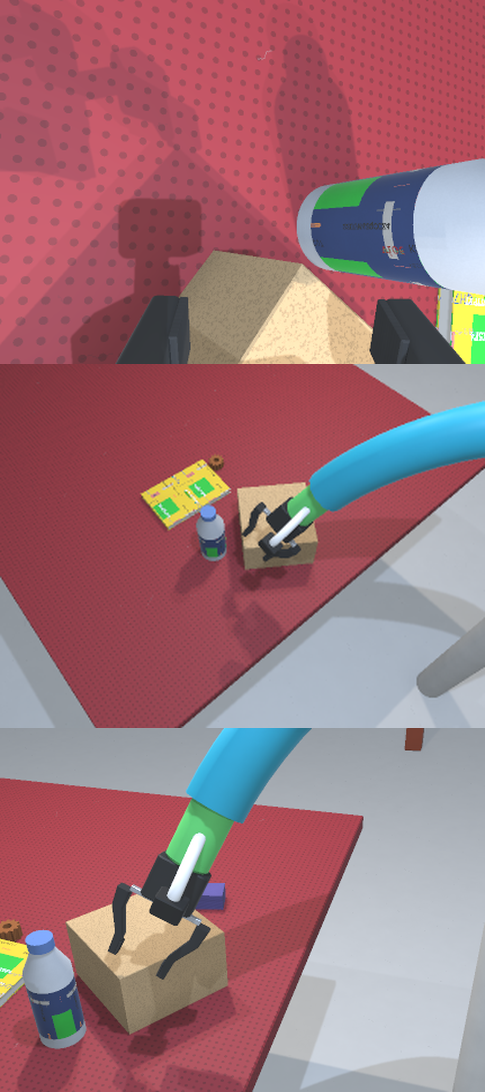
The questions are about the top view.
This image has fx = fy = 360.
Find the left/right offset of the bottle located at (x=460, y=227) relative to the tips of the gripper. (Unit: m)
right: 0.068 metres
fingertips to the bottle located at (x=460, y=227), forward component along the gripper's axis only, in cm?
roughly 3.9 centimetres
